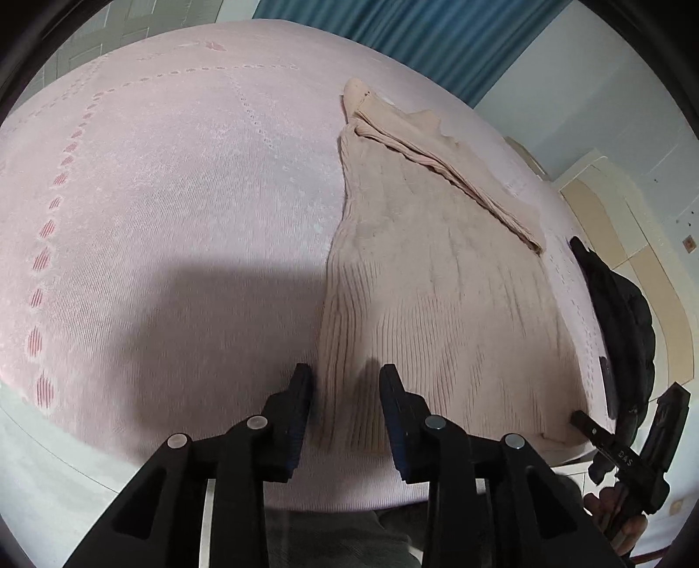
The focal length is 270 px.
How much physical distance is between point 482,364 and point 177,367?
185 mm

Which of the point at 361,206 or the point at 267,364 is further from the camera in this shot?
the point at 361,206

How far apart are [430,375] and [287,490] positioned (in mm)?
99

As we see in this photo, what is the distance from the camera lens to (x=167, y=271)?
112mm

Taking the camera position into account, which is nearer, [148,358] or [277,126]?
[148,358]

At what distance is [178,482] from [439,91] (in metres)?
1.373

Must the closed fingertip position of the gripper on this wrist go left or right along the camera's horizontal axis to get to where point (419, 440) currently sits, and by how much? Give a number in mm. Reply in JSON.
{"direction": "right", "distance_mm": 23}

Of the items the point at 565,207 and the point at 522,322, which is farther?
the point at 565,207

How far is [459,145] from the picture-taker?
0.407 metres

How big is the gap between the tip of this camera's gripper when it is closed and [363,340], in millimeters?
19

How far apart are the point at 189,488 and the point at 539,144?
2.791 meters

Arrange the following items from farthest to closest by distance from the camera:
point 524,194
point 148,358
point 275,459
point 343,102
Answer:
1. point 524,194
2. point 343,102
3. point 148,358
4. point 275,459

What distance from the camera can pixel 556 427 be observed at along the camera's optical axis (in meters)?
0.185

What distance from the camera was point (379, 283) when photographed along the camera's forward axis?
161 millimetres

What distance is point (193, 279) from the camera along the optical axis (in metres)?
0.118

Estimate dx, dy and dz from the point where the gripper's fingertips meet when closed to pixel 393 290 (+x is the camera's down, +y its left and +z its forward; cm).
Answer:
(-4.2, -3.0, 3.4)

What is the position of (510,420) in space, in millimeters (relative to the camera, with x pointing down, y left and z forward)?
(89, -123, 160)

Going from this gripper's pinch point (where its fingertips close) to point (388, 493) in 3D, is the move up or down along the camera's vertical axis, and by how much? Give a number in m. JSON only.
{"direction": "down", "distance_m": 0.061}

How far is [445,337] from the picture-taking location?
165mm

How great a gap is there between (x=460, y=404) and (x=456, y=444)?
9.3 cm

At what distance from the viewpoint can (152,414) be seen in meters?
0.082

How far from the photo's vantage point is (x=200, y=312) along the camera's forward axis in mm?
112

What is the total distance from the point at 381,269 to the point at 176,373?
129 millimetres

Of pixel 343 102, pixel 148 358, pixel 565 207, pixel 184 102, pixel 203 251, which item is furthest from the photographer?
pixel 565 207

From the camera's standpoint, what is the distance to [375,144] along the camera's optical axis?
0.254 meters

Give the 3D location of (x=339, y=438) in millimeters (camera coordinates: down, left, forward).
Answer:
(63, 3, 113)

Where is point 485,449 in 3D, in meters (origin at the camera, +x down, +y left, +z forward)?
(0.045, -0.043, 0.065)
